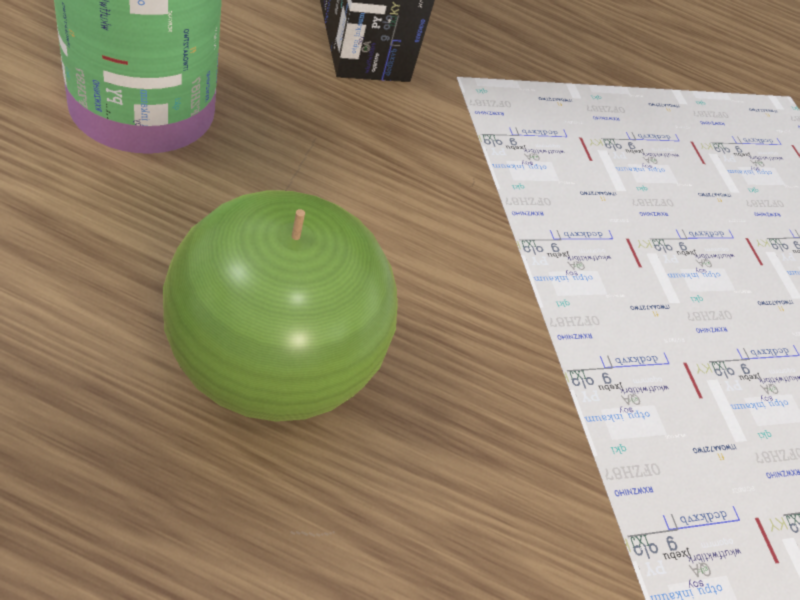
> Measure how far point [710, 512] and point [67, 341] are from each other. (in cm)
Around 23.2cm, point to point.
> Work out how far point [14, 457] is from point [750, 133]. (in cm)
Roughly 38.9cm.
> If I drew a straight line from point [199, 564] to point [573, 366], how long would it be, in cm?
Estimated: 15.6cm.
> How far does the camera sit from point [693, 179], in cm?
Close to 39.7cm.
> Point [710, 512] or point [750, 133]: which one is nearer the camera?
Going with point [710, 512].
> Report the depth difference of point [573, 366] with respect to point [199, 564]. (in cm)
7.6cm.
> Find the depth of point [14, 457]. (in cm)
Approximately 24.0cm.
